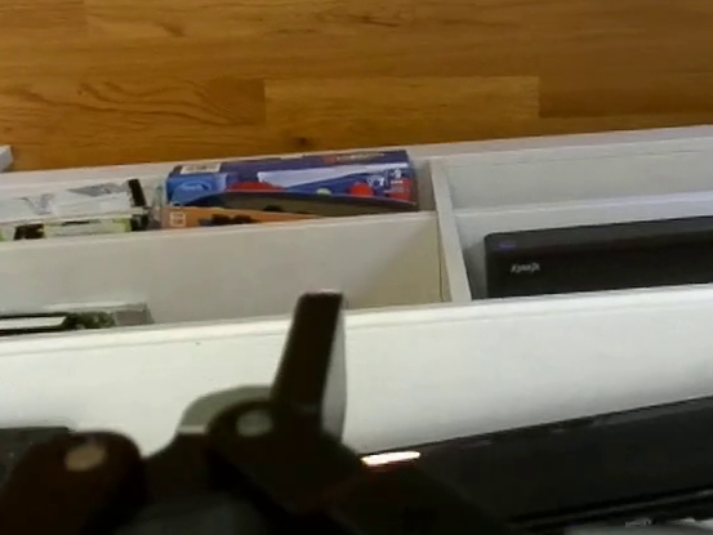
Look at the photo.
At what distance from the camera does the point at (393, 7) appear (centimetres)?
117.9
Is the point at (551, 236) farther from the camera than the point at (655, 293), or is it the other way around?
point at (551, 236)
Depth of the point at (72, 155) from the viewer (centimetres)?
127.4
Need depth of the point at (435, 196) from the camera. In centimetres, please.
97.4
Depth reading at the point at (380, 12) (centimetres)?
118.2
